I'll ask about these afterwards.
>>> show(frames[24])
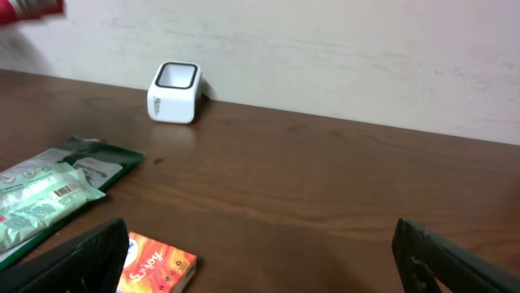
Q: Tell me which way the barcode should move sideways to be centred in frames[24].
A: Right
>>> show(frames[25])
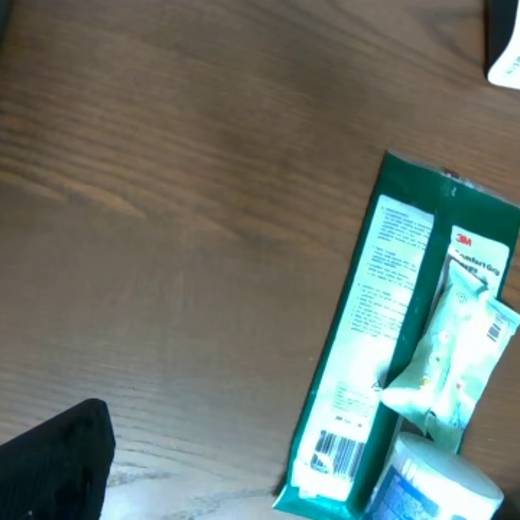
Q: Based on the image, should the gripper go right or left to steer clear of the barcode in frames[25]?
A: Left
